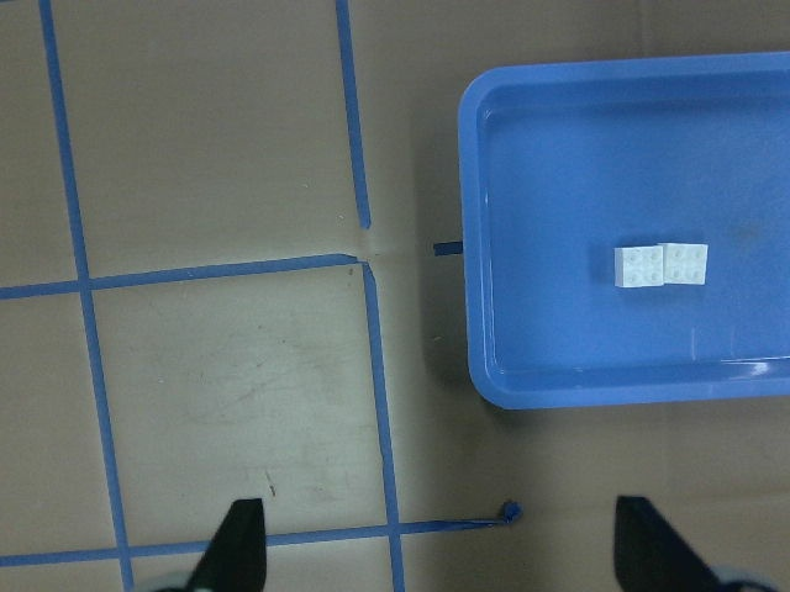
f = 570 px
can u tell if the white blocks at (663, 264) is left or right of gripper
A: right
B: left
A
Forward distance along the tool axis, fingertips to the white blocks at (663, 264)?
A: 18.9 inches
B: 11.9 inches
B
